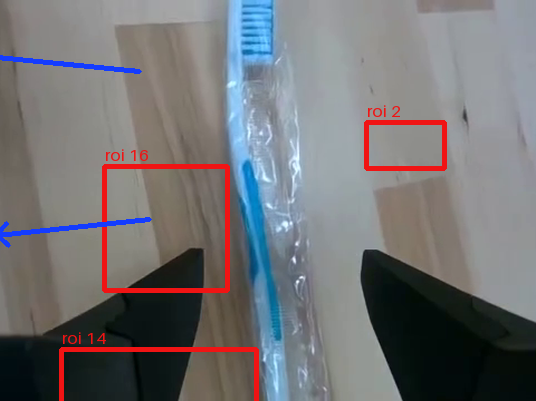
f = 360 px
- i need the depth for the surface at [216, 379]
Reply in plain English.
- About 11.9cm from the camera.
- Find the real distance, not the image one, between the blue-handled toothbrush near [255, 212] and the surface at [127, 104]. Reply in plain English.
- Roughly 5.5cm in a straight line.
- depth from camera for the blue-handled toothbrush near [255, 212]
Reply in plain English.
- Approximately 12.1cm.
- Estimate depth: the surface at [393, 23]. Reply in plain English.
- About 15.8cm from the camera.
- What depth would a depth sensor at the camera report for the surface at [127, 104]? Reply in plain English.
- Roughly 11.8cm.
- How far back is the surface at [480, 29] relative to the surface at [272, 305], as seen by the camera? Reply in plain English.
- by 5.3cm
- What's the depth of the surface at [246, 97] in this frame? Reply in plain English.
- About 12.6cm from the camera.
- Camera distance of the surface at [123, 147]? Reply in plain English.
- 11.6cm.
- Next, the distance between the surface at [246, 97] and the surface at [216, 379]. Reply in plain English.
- My estimate is 9.6cm.
